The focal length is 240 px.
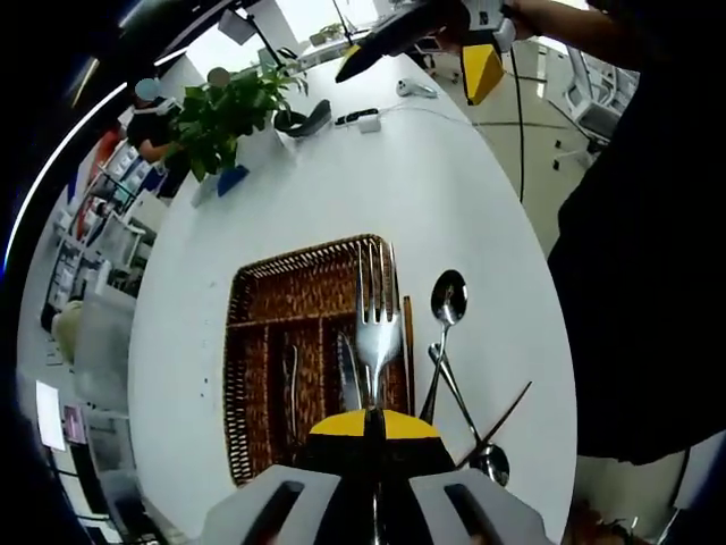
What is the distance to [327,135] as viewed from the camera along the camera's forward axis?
0.509 meters

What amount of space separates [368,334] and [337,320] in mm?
158

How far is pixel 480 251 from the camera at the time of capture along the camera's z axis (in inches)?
12.01

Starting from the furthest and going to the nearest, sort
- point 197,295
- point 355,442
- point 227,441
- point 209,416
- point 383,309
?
point 197,295
point 209,416
point 227,441
point 383,309
point 355,442

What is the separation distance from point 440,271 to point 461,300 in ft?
0.167

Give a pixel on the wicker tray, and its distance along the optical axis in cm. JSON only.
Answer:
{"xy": [278, 302], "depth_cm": 35.0}

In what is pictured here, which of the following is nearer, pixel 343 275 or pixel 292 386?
pixel 292 386

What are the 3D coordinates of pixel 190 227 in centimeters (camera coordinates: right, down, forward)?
(-58.8, -20.9, 56.3)

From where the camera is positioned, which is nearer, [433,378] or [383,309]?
[383,309]

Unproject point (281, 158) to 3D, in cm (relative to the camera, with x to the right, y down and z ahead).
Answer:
(-25.2, -36.0, 52.6)

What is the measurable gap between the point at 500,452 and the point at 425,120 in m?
0.628

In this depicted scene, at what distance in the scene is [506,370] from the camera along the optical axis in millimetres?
245

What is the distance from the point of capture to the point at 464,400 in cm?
24.8

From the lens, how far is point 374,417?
9.5 cm

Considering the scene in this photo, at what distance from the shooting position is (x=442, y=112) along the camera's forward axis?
44.2 centimetres

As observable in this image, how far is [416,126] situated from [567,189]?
1.298m

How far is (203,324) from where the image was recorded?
1.305 feet

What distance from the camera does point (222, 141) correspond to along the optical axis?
1.262 ft

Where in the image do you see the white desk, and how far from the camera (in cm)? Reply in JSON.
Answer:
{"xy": [455, 193], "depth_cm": 34.8}

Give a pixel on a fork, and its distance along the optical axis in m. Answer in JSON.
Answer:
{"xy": [378, 324], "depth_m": 0.138}
